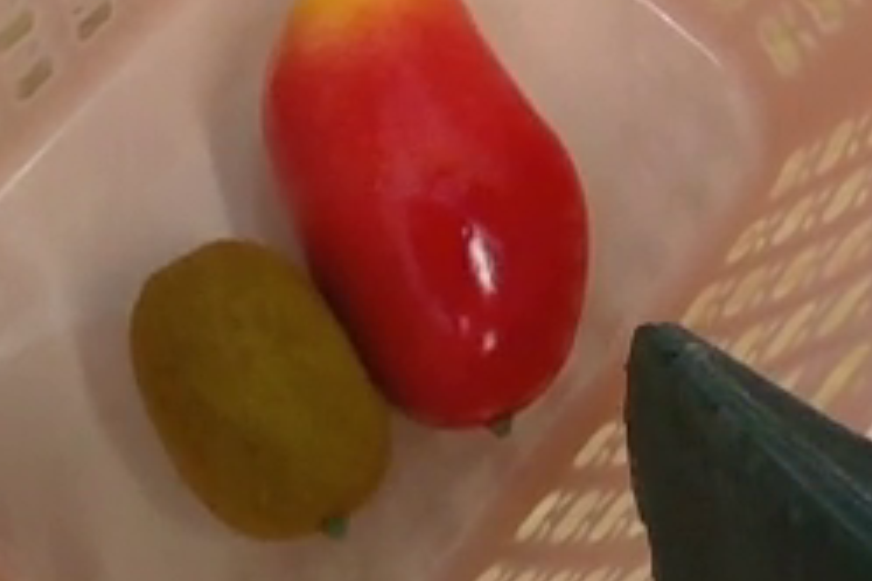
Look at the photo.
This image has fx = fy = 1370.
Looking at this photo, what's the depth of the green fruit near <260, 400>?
Approx. 30.5 centimeters.
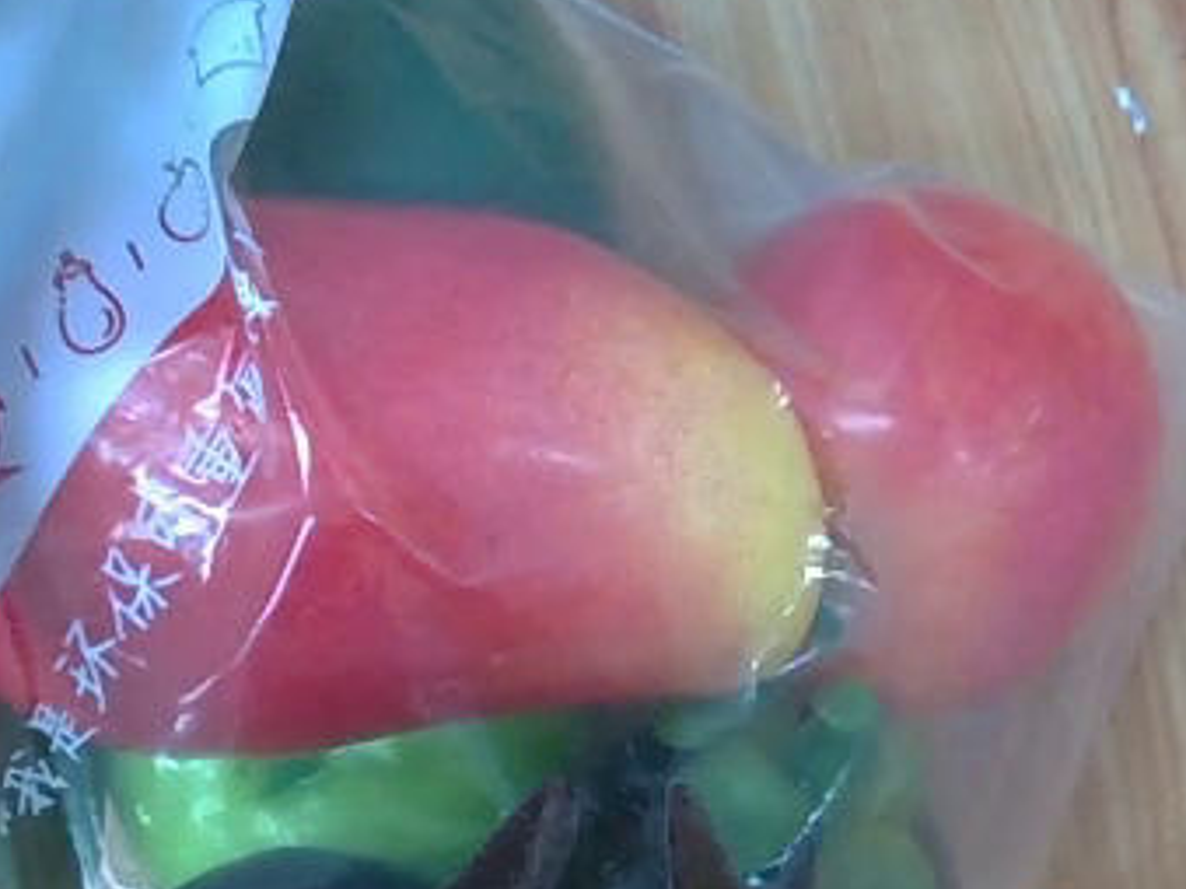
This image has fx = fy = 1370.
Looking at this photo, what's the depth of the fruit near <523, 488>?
Approx. 14.6 centimeters.
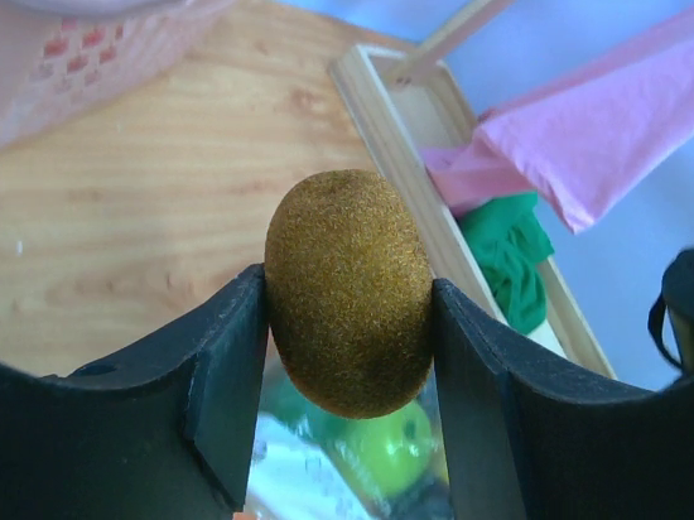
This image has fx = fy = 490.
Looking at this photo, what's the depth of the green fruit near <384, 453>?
Approx. 33.6 centimeters.
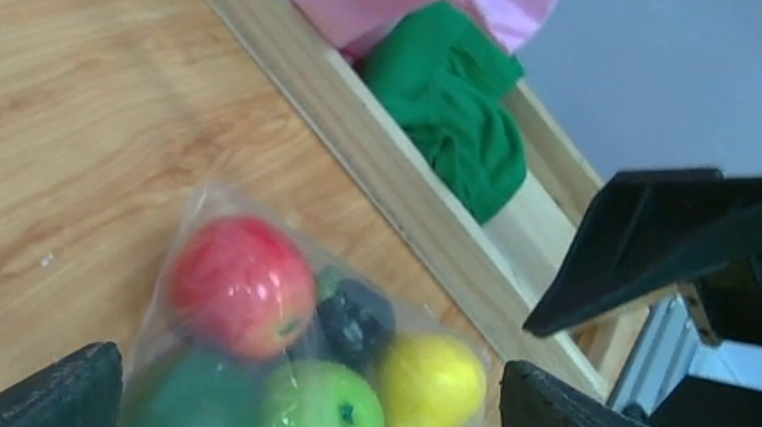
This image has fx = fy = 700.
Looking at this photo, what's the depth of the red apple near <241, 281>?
Approx. 35.9 centimeters.
